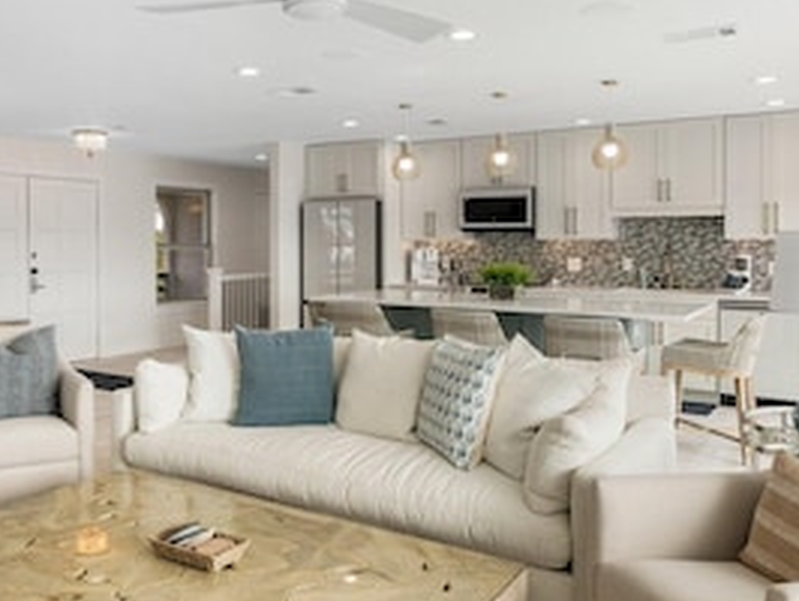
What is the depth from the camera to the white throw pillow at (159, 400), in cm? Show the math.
Opposite edges: (153, 357), (153, 432)
Actual size parallel to the image plane: about 33.6 cm
Size in the image = 432 - 357 = 75 px
Focal length: about 790 px
Distance from the camera = focal length * actual size / size in the image = 790 * 33.6 / 75 = 353.9 cm
